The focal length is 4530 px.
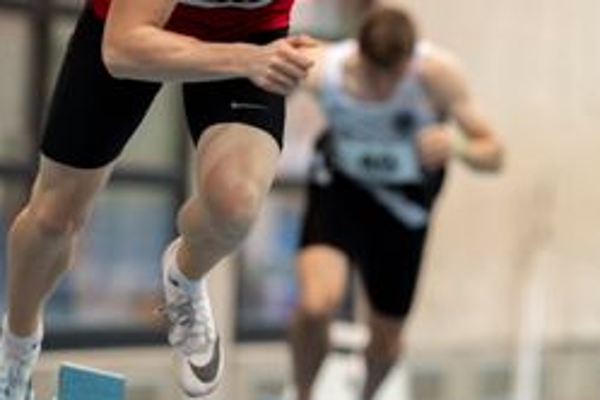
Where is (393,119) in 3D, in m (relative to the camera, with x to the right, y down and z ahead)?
(0.37, -0.32, 17.88)

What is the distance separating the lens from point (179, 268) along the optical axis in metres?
11.1

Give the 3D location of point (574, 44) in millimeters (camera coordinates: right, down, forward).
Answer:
(1770, -1001, 29179)

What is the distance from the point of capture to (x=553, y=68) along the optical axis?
28.8m

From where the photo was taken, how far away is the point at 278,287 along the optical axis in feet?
82.3

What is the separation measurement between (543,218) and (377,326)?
10.5 meters

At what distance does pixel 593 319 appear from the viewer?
2998 centimetres

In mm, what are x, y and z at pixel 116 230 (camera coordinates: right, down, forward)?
(-921, 151, 22849)

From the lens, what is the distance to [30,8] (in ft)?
70.9

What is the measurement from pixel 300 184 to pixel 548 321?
13.5 ft

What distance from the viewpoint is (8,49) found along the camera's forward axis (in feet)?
70.4

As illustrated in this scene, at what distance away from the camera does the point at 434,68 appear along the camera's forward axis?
17909mm

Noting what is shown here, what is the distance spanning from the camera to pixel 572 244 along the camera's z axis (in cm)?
2942

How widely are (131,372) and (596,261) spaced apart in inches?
309

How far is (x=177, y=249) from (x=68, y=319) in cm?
1099

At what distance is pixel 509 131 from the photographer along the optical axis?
28028 mm

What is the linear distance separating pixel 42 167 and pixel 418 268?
7453mm
